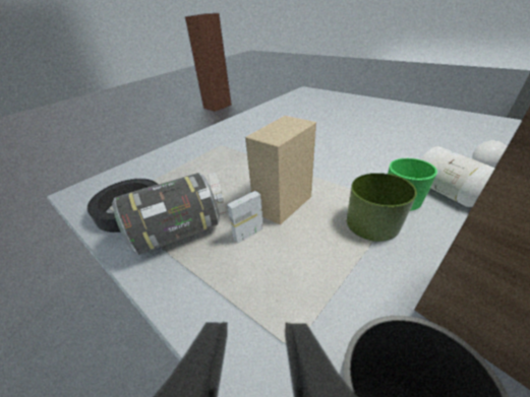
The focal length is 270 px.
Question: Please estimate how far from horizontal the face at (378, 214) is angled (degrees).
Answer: 89°

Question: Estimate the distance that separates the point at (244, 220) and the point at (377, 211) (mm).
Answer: 151 mm

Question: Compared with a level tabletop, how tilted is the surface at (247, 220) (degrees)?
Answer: 90°

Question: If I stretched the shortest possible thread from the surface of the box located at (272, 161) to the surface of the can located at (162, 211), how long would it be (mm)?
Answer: 53 mm

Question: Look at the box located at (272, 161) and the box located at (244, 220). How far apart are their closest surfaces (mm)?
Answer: 17 mm

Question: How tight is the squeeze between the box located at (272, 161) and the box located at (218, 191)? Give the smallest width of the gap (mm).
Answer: 39 mm

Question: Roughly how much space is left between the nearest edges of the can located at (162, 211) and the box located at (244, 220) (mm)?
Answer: 18 mm

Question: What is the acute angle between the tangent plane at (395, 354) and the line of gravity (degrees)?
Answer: 3°

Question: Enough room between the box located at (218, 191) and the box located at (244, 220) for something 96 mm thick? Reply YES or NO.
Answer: NO

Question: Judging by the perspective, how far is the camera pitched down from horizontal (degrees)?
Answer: 36°

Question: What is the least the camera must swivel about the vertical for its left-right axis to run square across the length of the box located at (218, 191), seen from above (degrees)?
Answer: 13°

